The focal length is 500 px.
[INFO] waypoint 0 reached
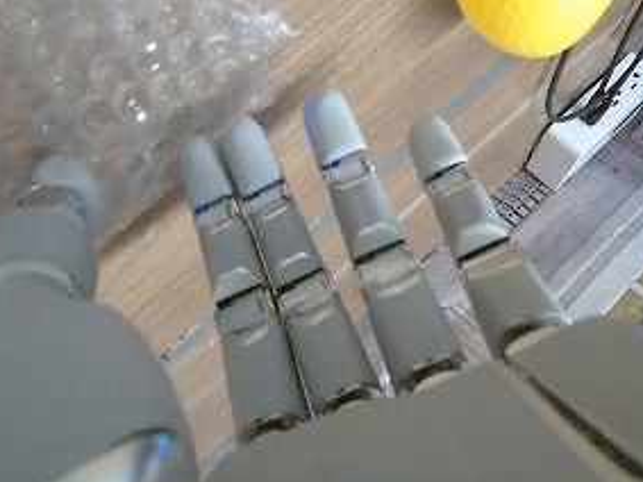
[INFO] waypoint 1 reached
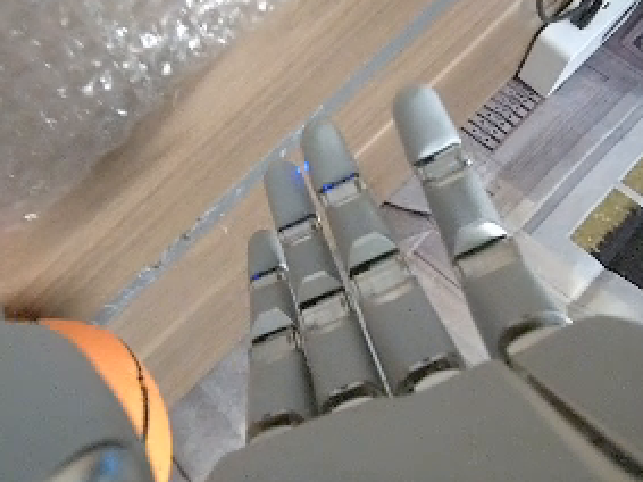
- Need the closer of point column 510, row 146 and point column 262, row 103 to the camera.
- point column 262, row 103
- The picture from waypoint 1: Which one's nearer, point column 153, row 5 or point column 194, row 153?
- point column 153, row 5
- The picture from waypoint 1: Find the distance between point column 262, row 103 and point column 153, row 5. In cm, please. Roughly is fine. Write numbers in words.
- ten centimetres
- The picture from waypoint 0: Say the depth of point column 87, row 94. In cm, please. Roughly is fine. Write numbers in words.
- fourteen centimetres
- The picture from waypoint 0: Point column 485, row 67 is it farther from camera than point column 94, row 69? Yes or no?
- yes
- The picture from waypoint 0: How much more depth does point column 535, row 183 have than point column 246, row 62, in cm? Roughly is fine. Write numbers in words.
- forty-four centimetres
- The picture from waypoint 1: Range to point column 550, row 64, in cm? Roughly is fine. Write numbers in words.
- fifty-eight centimetres
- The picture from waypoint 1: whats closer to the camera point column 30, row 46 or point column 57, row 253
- point column 30, row 46
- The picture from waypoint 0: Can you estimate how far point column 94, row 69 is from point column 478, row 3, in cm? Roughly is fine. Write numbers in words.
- fifteen centimetres
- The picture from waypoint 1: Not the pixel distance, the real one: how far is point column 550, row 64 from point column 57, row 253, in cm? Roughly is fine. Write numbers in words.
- fifty-four centimetres
